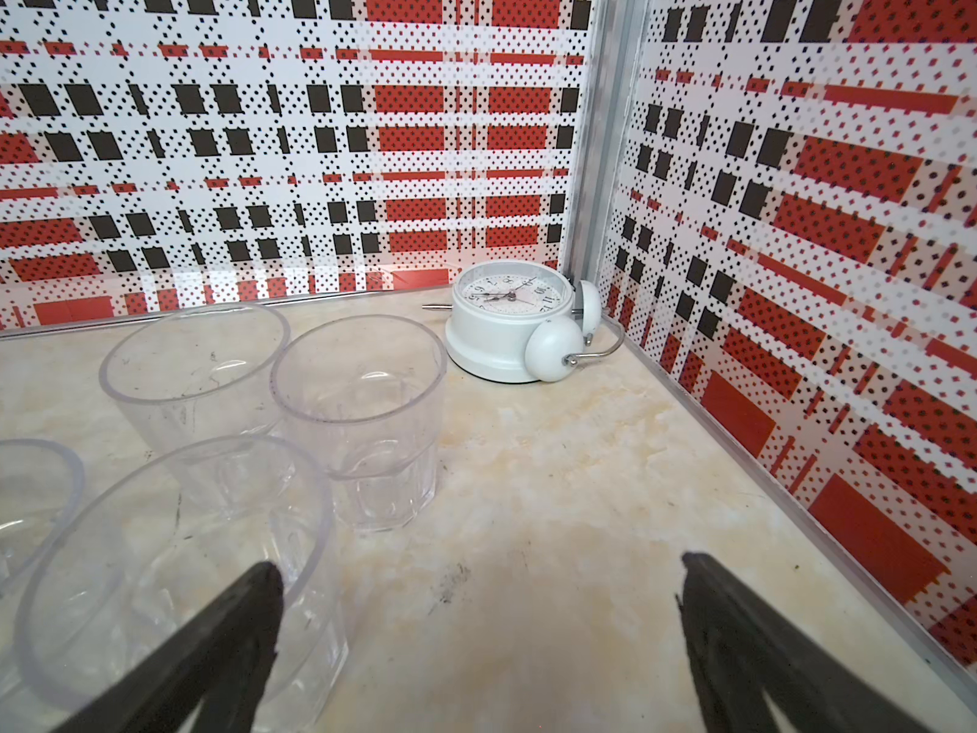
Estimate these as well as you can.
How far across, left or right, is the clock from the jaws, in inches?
right: 1 inch
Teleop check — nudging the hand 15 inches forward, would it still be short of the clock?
no
